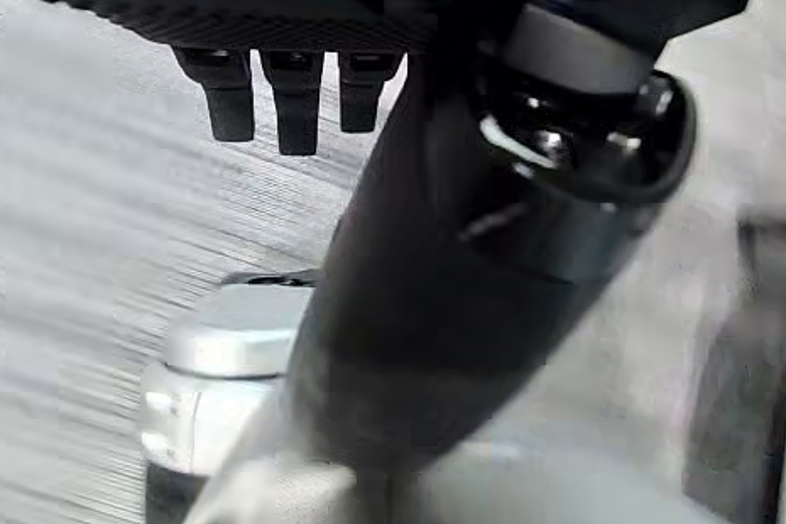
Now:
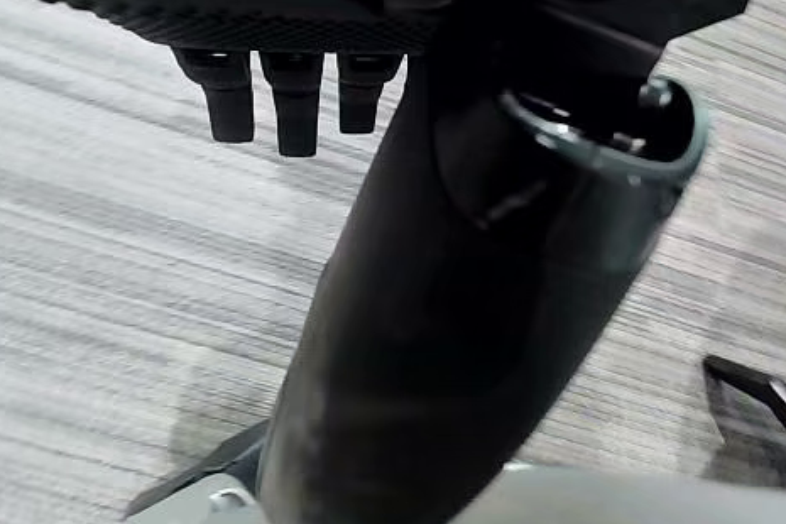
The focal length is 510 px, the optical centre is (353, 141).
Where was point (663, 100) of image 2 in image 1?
on the gripper
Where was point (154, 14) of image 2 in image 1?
on the gripper
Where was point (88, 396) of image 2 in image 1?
[136, 180]
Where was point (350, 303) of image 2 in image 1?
on the gripper
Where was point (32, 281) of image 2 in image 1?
[94, 83]
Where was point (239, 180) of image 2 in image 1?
hidden
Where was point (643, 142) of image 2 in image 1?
on the gripper
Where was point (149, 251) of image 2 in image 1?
hidden
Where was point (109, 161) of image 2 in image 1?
out of view
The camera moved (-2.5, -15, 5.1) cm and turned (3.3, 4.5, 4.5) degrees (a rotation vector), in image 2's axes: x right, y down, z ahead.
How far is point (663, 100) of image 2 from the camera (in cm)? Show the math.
In image 1: it moves with the camera, so can't triangulate
Depth by eye ≈ 7.4 cm
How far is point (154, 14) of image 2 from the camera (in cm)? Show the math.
In image 1: it moves with the camera, so can't triangulate
Depth by eye ≈ 7.2 cm
